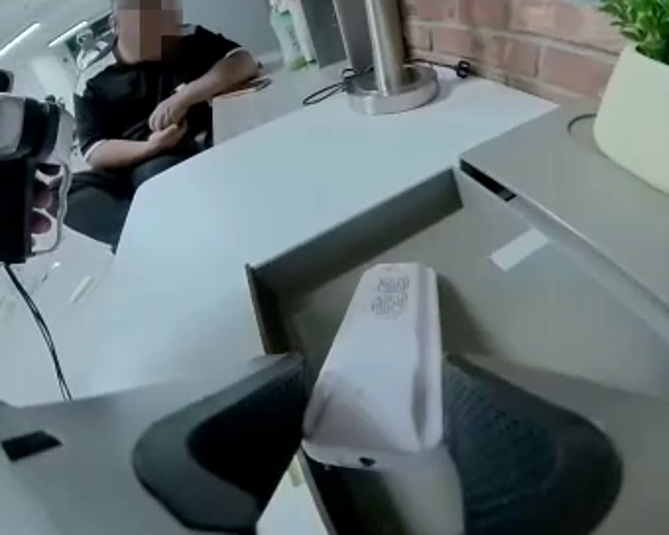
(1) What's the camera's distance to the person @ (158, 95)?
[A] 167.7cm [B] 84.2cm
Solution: [B] 84.2cm
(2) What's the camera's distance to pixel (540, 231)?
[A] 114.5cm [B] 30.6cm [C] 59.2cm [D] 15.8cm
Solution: [D] 15.8cm
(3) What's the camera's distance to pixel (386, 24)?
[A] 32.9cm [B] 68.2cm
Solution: [A] 32.9cm
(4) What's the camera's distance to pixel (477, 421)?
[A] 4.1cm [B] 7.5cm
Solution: [B] 7.5cm
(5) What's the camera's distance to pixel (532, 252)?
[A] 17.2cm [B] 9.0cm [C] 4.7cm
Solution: [A] 17.2cm
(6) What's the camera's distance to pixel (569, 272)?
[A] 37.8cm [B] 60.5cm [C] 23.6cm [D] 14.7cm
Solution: [D] 14.7cm
